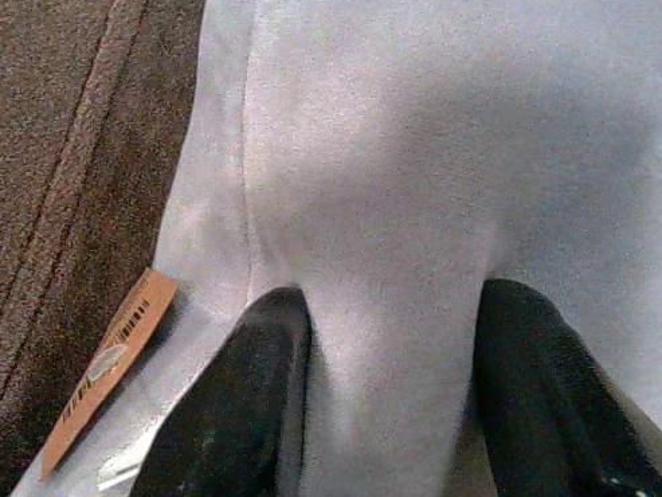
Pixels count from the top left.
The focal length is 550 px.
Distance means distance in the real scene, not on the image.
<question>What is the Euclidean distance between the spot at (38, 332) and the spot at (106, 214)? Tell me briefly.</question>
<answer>Roughly 3.1 cm.</answer>
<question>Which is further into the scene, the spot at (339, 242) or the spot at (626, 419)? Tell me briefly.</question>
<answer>That's the spot at (339, 242).</answer>
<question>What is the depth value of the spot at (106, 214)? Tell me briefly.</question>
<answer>13.4 cm from the camera.</answer>
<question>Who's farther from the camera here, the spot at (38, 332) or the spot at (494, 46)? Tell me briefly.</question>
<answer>The spot at (38, 332) is deeper.</answer>
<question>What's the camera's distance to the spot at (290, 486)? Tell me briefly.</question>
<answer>Roughly 7.5 cm from the viewpoint.</answer>
